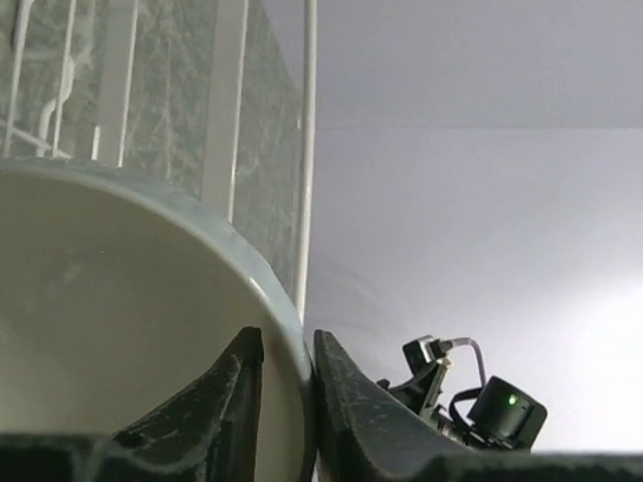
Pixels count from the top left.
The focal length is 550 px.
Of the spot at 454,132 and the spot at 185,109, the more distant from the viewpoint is the spot at 454,132.
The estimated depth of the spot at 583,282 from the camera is 905 millimeters.
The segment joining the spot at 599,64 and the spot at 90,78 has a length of 704 millimeters.
